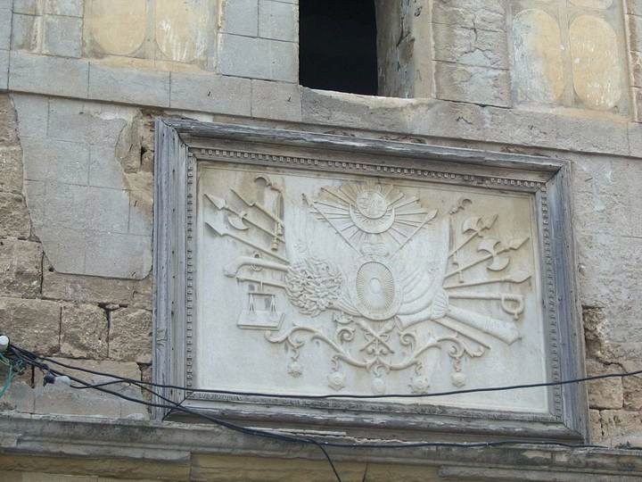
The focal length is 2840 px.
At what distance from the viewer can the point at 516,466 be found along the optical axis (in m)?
13.2

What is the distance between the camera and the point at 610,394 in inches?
558

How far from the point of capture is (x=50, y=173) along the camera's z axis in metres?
13.4

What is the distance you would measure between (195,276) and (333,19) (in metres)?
5.71

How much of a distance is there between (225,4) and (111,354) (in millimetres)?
2303

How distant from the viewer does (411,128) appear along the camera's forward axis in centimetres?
1446

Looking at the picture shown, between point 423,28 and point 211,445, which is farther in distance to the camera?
point 423,28

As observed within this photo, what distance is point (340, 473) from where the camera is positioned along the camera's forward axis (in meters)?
12.9

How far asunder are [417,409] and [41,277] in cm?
192

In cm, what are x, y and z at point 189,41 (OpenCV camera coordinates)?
(-66, -101, 1432)

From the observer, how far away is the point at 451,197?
566 inches

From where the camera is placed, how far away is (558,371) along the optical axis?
14054mm

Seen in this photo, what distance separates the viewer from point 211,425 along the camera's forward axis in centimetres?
1278

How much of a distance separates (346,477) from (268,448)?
1.44ft

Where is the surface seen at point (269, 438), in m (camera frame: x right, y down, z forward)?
(-0.23, 0.89, 12.73)

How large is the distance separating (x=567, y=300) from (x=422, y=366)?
3.00ft

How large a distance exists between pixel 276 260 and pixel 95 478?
1.78 m

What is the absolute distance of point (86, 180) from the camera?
1349 cm

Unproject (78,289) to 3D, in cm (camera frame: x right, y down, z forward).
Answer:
(-112, 23, 1316)
